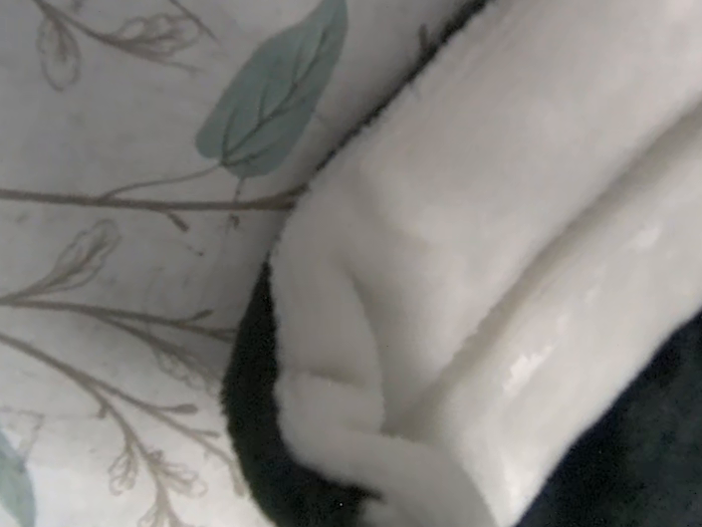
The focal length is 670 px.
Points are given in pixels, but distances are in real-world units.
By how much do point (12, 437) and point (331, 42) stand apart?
78 mm

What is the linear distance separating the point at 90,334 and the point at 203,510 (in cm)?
3.7

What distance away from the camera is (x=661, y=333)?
0.406 ft

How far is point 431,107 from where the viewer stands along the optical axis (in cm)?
10.0

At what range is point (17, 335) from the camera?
0.107 metres

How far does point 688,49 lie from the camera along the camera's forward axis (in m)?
0.107

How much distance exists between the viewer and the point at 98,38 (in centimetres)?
9.7

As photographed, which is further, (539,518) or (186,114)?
(539,518)

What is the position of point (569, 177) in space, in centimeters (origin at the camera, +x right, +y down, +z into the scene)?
(3.6, -1.3, 10.9)

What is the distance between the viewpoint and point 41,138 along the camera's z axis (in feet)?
0.326

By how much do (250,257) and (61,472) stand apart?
0.047 m

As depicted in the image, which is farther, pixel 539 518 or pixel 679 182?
pixel 539 518

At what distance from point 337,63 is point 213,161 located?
2.4 centimetres

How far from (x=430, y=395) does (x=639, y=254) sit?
0.144 feet

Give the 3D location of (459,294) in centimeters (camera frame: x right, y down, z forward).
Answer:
(1.8, 0.5, 11.1)

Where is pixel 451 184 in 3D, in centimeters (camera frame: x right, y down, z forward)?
(1.6, -1.1, 10.3)

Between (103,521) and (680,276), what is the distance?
11.1cm

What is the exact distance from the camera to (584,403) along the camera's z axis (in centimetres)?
12.5

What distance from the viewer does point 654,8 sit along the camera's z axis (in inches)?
3.99

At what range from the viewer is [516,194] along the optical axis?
0.106 m
